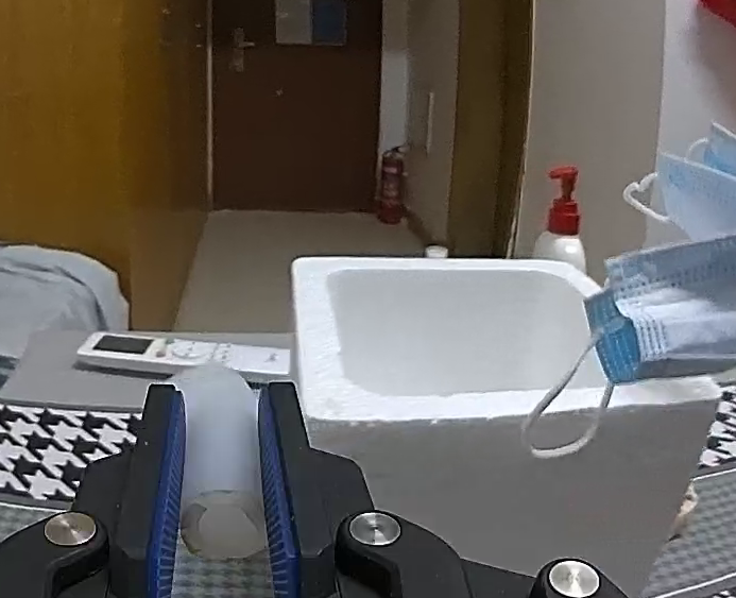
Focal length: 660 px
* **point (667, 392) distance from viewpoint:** 0.24m
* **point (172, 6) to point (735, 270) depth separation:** 1.85m
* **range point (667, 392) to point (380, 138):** 3.92m
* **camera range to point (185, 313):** 2.50m
